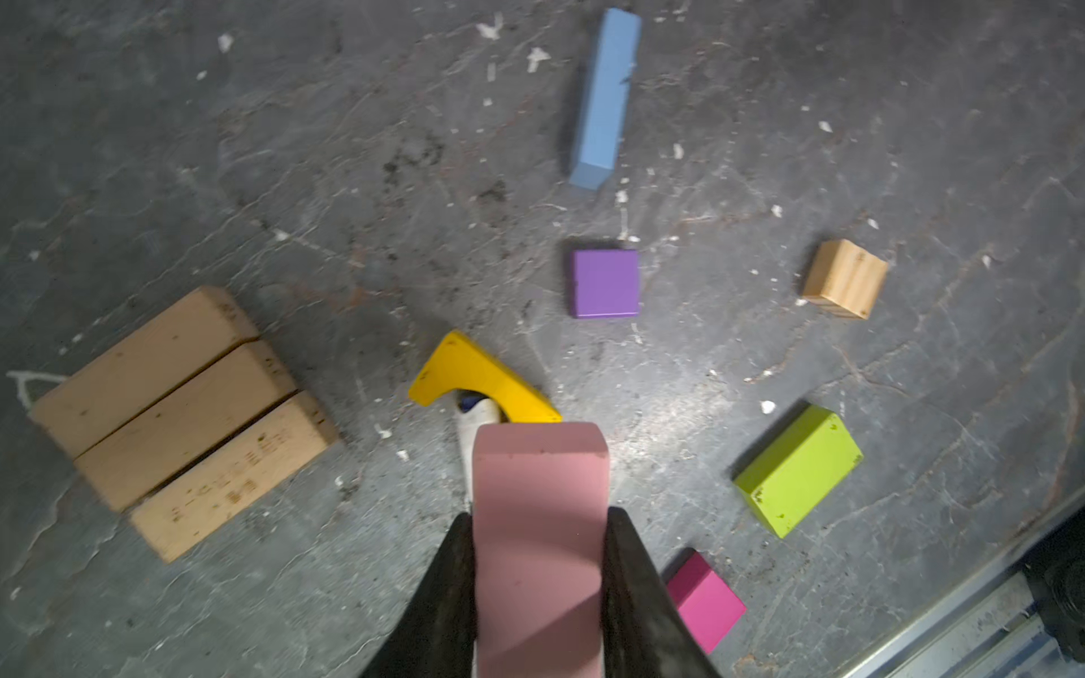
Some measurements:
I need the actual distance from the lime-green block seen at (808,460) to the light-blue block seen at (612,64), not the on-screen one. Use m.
0.198m
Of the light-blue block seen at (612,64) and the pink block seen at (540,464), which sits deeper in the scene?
the light-blue block
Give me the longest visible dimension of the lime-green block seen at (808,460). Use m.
0.062m
